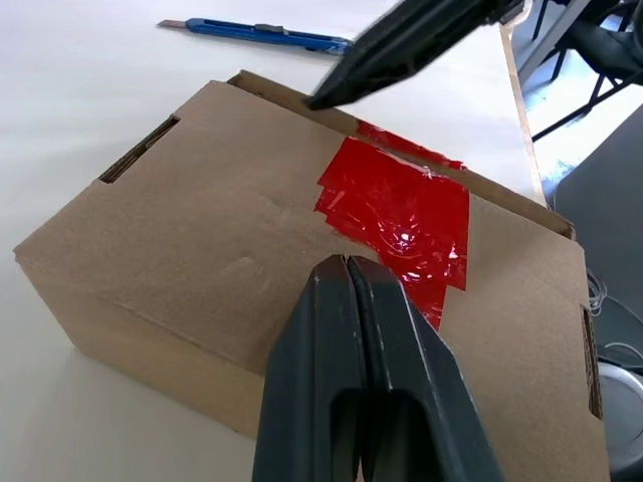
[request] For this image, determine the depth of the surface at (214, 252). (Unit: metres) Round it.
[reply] Roughly 0.10 metres from the viewpoint.
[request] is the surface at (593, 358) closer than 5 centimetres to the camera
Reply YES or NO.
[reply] NO
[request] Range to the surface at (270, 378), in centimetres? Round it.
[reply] It's roughly 6 centimetres from the lens.
